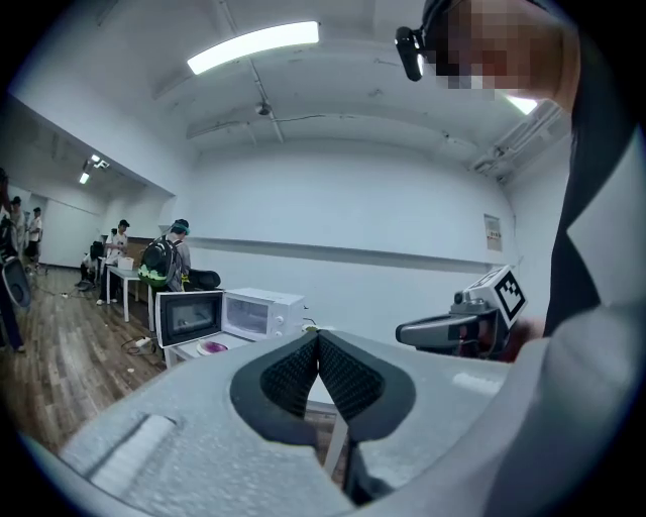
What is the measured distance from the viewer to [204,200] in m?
2.043

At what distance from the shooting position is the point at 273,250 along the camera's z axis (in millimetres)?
1934

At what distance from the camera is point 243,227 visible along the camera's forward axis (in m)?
1.912

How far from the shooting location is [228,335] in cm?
74.5

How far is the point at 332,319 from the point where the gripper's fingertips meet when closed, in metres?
1.823

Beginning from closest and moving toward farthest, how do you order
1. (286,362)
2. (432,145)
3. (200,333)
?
(286,362) < (200,333) < (432,145)

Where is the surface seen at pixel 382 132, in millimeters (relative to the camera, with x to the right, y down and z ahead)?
(846, -1705, 1700)

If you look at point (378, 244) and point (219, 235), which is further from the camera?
point (219, 235)

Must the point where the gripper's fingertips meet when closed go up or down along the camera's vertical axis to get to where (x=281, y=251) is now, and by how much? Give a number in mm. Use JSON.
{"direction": "up", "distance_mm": 98}

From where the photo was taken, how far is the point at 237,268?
6.436 feet

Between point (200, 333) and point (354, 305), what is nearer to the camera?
point (200, 333)

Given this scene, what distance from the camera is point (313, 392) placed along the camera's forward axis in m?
0.424

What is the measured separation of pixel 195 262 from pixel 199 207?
888 millimetres

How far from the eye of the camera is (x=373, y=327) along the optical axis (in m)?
1.722

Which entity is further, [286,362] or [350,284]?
[350,284]

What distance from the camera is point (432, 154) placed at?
5.954 ft

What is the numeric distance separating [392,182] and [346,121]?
1.016m

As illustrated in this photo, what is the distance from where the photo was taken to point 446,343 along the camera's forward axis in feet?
0.457

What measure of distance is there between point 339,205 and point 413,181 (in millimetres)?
1114

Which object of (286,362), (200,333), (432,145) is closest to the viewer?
(286,362)

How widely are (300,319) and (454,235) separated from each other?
7.229ft

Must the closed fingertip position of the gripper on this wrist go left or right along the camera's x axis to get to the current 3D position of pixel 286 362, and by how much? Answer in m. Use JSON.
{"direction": "left", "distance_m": 0.026}

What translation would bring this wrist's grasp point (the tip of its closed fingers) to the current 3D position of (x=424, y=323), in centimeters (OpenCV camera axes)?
(12.2, 3.3, 5.2)

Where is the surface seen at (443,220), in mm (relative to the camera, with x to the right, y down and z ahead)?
(1653, -470, 1712)

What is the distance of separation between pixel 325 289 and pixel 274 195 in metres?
1.399

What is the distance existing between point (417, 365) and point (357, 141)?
2582 millimetres

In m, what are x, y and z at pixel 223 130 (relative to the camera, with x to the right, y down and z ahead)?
(-1.558, -1.997, 1.783)
